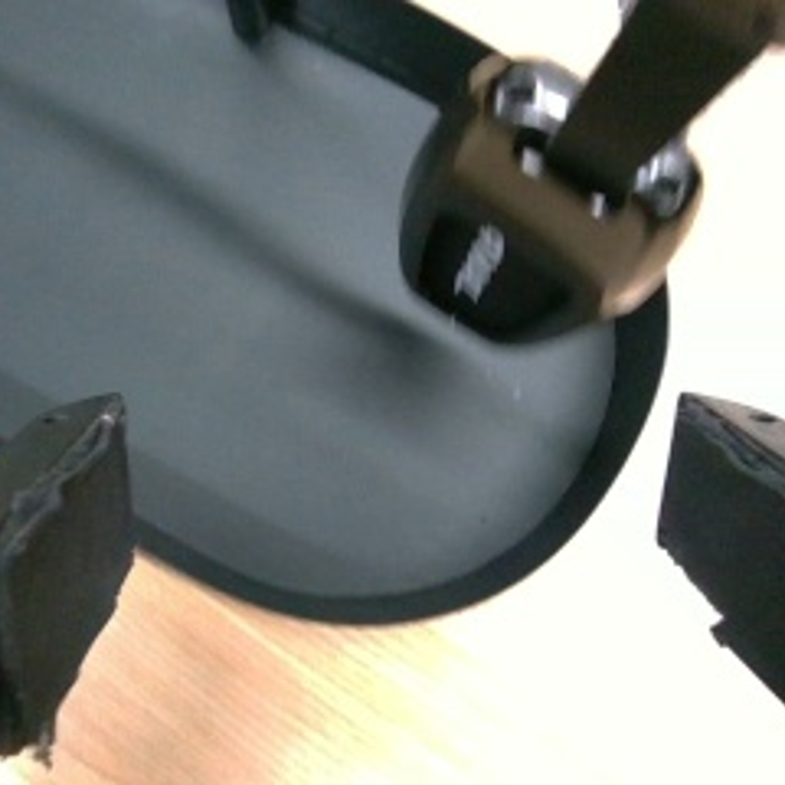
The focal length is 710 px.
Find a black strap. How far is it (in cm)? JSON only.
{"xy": [691, 40], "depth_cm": 10.1}
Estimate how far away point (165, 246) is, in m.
0.206
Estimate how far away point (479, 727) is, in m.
0.191
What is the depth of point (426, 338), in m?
0.204
